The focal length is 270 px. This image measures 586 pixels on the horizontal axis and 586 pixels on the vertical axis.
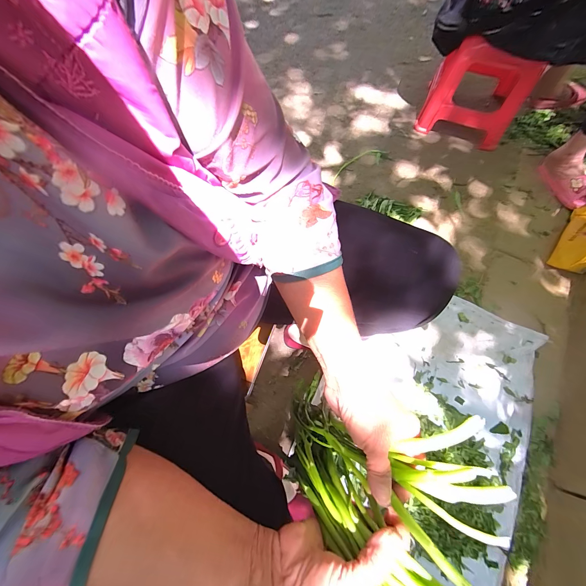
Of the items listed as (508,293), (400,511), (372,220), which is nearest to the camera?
(400,511)

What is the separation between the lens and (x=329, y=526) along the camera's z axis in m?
0.255

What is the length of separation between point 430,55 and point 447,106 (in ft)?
1.399

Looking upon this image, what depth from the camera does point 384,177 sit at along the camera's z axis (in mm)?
976

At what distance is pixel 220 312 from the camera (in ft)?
0.911

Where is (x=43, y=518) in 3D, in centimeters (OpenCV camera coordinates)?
(-17.0, 15.4, 18.6)

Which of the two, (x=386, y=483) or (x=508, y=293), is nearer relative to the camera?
(x=386, y=483)

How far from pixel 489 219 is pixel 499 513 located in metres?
0.804

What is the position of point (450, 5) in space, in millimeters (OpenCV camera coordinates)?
(475, -866, 823)

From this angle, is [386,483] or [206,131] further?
[386,483]

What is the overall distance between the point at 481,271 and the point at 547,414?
1.320ft

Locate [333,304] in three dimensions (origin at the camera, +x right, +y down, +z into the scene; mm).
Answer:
(38, 11, 256)

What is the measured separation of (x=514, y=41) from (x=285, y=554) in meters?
1.166

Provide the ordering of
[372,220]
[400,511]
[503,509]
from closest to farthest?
[400,511], [372,220], [503,509]

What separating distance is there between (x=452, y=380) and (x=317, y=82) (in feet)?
4.174

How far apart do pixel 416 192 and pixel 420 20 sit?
1.016 meters

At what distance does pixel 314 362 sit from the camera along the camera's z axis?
0.748m

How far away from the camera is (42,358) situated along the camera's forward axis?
162 millimetres

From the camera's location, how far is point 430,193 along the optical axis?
37.12 inches

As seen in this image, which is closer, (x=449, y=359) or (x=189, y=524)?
(x=189, y=524)

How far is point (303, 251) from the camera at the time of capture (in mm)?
247

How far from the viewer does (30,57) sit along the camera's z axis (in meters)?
0.095

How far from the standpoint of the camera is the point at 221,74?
0.156 metres
